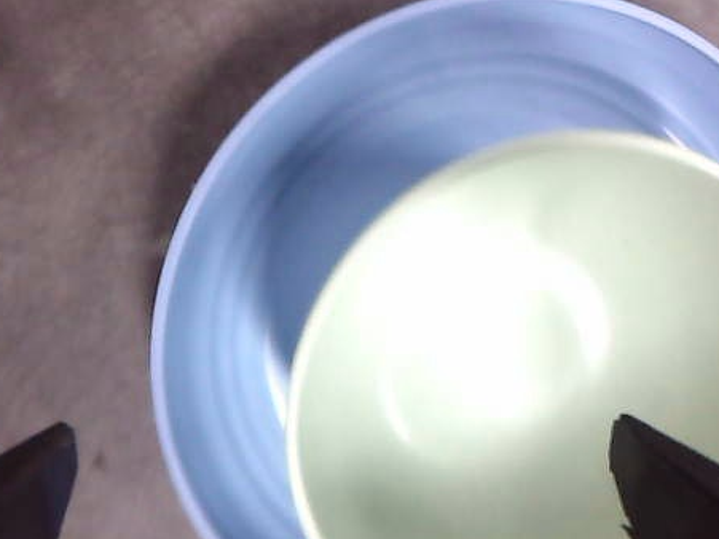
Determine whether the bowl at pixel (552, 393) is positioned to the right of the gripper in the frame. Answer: yep
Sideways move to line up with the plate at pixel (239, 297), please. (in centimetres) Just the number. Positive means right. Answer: -3
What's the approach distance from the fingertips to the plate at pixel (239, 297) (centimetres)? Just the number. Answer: 8
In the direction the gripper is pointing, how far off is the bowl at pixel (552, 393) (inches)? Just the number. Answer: 4
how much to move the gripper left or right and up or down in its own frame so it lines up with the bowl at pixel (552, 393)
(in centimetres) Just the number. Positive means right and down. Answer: (6, 4)
